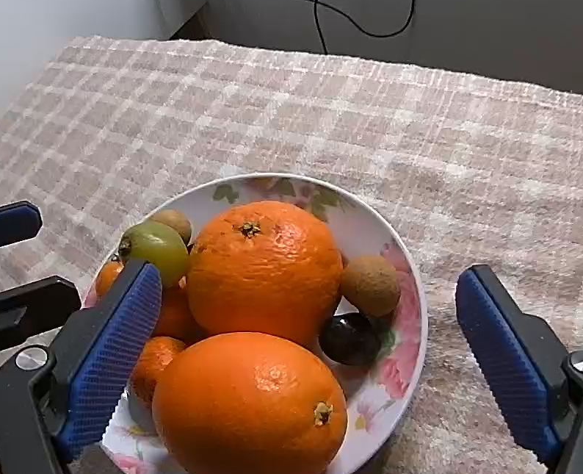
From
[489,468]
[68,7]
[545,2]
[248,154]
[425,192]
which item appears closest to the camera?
[489,468]

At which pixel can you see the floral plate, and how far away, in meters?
[404,331], 0.192 meters

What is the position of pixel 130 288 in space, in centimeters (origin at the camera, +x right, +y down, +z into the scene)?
(-4.0, 1.4, 10.8)

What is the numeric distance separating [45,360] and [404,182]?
0.231 m

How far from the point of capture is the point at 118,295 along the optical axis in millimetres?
104

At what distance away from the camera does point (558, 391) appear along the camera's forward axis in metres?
0.071

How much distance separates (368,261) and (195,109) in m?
0.228

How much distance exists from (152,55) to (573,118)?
0.393 metres

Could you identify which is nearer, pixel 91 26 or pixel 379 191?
pixel 379 191

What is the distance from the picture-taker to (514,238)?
230 millimetres

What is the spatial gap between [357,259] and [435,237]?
0.068 m

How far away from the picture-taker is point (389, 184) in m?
0.271

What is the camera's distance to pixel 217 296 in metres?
0.191

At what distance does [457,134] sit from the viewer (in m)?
0.278

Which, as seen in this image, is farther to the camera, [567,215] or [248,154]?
[248,154]

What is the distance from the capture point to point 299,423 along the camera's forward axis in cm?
13.6

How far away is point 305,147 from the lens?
1.005 ft

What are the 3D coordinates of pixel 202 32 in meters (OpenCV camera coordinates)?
(-0.170, -0.373, 0.767)
